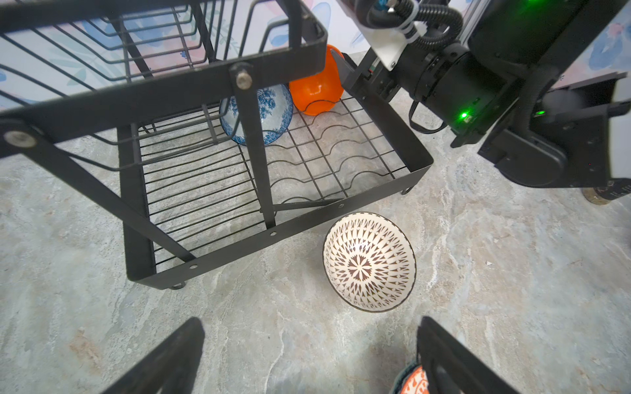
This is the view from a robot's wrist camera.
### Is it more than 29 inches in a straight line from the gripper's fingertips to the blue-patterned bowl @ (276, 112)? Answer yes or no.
No.

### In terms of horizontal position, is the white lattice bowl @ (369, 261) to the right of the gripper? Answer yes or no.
Yes.

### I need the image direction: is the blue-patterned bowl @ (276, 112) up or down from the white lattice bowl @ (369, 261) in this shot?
Up.

